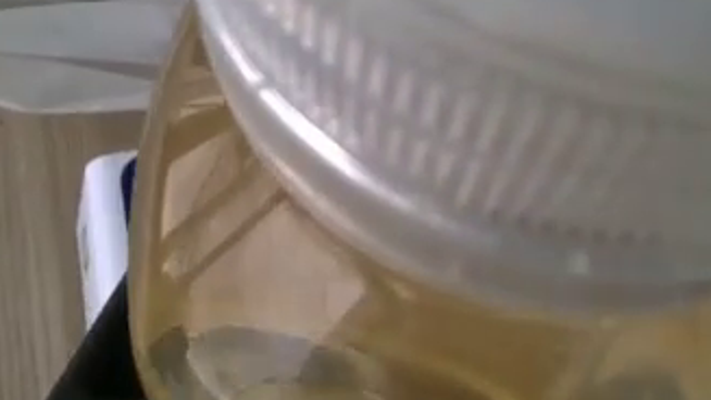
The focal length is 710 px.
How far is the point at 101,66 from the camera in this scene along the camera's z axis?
12.89 inches

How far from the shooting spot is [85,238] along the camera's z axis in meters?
0.27

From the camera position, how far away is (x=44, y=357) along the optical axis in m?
0.27

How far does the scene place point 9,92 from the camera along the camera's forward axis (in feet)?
0.93

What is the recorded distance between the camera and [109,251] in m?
0.25

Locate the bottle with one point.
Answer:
(496, 329)

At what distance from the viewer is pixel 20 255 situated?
11.51 inches
